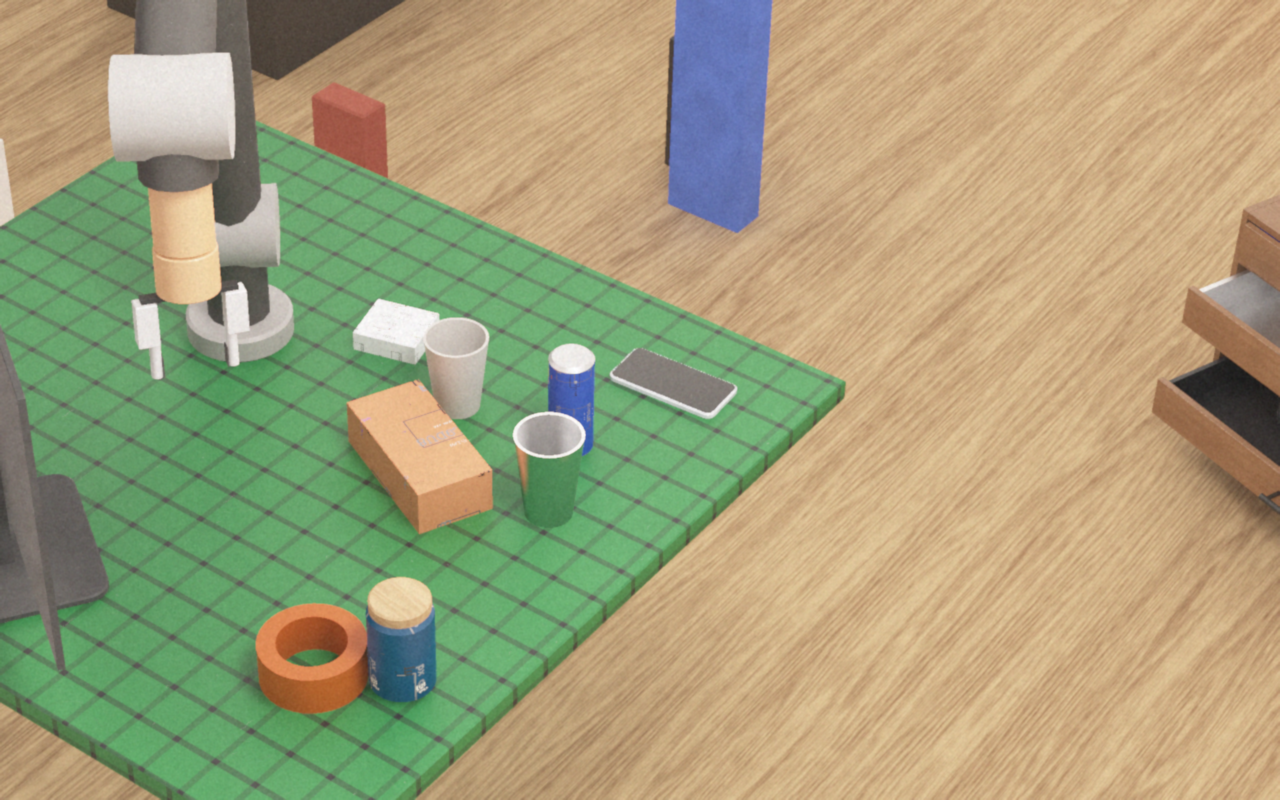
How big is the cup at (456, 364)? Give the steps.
True size ≈ 11.8 cm
Edge pixels: (456, 318), (456, 418)
Size in pixels = 418 - 318 = 100 px
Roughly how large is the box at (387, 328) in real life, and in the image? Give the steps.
True size ≈ 8.0 cm
Edge pixels: (361, 322), (422, 338)
Size in pixels = √((422 - 361)² + (338 - 322)²) = 63 px
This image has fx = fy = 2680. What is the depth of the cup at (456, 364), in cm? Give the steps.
Depth = focal length × true size / size in pixels = 2680 × 11.8 / 100 = 316.2 cm
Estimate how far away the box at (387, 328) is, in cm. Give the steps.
Depth = focal length × true size / size in pixels = 2680 × 8.0 / 63 = 340.3 cm
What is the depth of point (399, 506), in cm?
304.3
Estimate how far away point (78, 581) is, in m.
2.922
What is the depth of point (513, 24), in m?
5.565
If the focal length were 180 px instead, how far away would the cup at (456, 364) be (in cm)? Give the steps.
Depth = focal length × true size / size in pixels = 180 × 11.8 / 100 = 21.2 cm
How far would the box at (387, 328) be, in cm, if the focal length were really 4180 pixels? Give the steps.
Depth = focal length × true size / size in pixels = 4180 × 8.0 / 63 = 530.8 cm
